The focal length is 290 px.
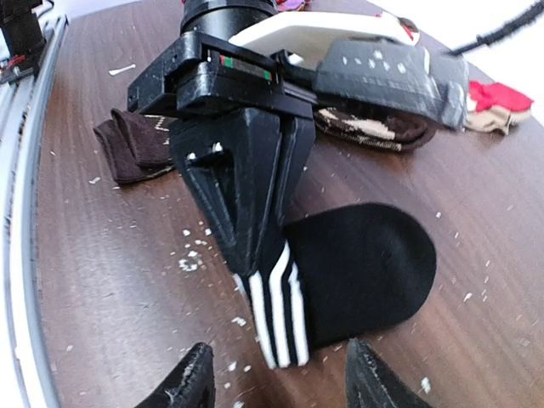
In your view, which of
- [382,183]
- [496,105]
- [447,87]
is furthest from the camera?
[496,105]

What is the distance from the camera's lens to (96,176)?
0.605 feet

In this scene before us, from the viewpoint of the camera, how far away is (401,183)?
21.2cm

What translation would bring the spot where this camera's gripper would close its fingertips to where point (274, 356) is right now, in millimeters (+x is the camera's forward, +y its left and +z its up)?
(24, 2, -14)

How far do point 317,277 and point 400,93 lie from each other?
0.108 m

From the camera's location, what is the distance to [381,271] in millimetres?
158

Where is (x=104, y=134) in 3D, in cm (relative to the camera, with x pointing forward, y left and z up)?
(20.5, 14.1, 5.5)

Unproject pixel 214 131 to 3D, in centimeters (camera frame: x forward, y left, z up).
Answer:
(12.4, 2.7, 3.1)

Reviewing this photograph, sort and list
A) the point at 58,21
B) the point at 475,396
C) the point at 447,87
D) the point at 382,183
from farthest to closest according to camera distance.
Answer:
the point at 58,21 → the point at 382,183 → the point at 475,396 → the point at 447,87

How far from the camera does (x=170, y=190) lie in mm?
184

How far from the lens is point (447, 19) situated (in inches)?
18.23

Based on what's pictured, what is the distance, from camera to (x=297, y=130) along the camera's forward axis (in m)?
0.134

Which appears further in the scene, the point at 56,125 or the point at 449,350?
the point at 56,125

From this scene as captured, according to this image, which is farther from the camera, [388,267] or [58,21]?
[58,21]

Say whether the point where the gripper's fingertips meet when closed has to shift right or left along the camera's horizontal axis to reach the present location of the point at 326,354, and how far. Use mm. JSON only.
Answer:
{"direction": "right", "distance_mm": 25}

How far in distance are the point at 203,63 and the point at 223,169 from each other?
0.213ft

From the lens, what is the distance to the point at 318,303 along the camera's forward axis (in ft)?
0.476

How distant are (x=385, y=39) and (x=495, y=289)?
7.51 inches

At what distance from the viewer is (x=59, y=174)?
0.181 metres

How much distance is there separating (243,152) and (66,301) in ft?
0.436

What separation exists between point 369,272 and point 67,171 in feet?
0.745

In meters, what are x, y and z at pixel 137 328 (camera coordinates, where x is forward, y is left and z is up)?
(0.129, 0.073, -0.066)

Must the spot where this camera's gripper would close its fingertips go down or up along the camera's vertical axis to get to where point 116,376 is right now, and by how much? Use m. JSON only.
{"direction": "down", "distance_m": 0.034}

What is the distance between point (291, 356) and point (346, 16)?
137mm

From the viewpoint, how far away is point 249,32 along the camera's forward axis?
0.109m

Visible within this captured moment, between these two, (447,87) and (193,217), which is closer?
(447,87)

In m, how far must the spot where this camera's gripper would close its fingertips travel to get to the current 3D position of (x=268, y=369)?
0.045
